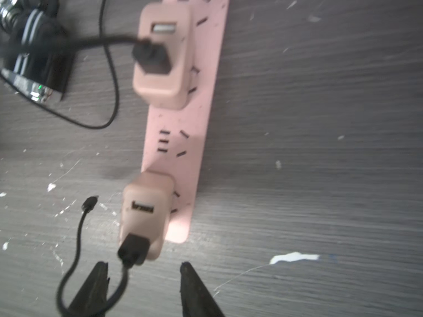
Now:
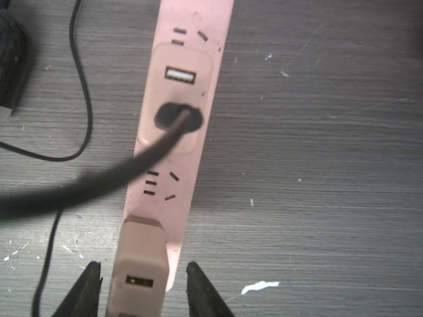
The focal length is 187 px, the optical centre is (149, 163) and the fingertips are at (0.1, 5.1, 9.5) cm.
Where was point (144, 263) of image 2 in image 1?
[146, 193]
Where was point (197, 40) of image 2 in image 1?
[199, 3]
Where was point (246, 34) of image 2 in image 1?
out of view
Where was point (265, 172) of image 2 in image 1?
[294, 131]
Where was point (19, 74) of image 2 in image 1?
[64, 65]
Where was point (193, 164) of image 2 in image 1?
[201, 121]
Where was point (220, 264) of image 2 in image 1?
[244, 230]
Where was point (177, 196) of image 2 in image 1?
[188, 152]
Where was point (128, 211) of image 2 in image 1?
[145, 167]
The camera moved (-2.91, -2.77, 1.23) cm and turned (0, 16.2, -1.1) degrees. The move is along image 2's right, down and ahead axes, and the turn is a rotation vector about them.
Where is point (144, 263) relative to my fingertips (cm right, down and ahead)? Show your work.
In image 1: (146, 193)
Lens distortion: small
Corrected for the turn = (146, 193) rotated by (0, -16.2, 1.1) degrees = (91, 194)
Disparity in y = 194 - 263 = -69 px
Pixels from centre = 194 - 163 = 31 px
Depth = (focal length * move down - pixels from centre * move ahead) / disparity = (187 * (-2.77) - 31 * 1.23) / (-69) = (-517.99 - 38.13) / (-69) = -556.12 / (-69) = 8.1 cm
Right of the camera ≈ -0.2 cm
Down from the camera ≈ 4.0 cm
From the fingertips = (right, down, depth) - fingertips = (-0.2, 4.0, 8.1) - (0.1, 5.1, 9.5) = (-0.3, -1.1, -1.4) cm
If I closed now, would that point be between the fingertips? maybe
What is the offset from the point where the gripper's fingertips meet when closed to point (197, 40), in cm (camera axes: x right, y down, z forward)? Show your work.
In image 1: (199, 3)
Lens distortion: small
Corrected for the turn = (199, 3) rotated by (0, -16.2, 1.1) degrees = (148, 9)
Disparity in x = 148 - 197 = -49 px
Pixels from centre = 148 - 149 = -1 px
Depth = (focal length * move right - pixels from centre * move ahead) / disparity = (187 * (-2.91) - (-1) * 1.23) / (-49) = (-544.17 - (-1.23)) / (-49) = -542.94 / (-49) = 11.1 cm
Right of the camera ≈ 2.8 cm
Down from the camera ≈ -6.8 cm
From the fingertips = (right, down, depth) - fingertips = (2.8, -6.8, 11.1) - (0.1, 5.1, 9.5) = (2.7, -11.9, 1.6) cm
If I closed now, would that point be between the fingertips? no
